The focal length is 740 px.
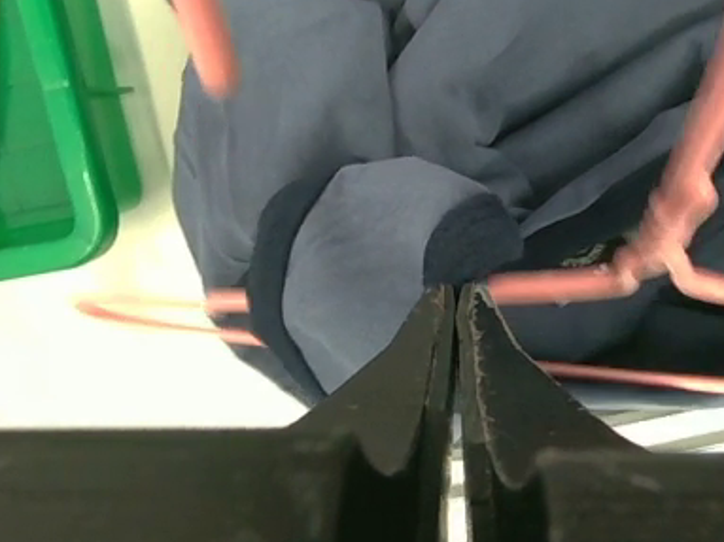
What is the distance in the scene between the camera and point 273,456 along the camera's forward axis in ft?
0.128

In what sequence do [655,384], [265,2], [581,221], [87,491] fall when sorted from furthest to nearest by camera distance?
[655,384] > [581,221] > [265,2] > [87,491]

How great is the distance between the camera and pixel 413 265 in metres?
0.160

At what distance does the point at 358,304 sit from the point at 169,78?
188 millimetres

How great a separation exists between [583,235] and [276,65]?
0.119 meters

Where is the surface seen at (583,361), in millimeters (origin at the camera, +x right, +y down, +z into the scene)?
(86, 35, 282)

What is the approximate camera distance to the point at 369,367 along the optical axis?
0.103 meters

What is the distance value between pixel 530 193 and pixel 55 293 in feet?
0.719

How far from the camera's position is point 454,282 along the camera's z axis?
16.1 cm

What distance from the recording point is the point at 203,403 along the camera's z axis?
351 mm

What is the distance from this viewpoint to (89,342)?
35.6 centimetres

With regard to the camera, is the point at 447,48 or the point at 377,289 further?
the point at 447,48

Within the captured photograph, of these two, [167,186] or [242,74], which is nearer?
[242,74]

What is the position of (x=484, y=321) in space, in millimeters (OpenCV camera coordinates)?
(20, 8, 121)

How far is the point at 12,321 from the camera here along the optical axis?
0.362m

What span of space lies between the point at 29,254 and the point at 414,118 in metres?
0.146

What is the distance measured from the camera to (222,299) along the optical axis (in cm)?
27.0

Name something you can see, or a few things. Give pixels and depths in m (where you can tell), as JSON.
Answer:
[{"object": "hanger", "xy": [683, 216]}, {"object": "green tray", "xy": [55, 97], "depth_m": 0.266}]
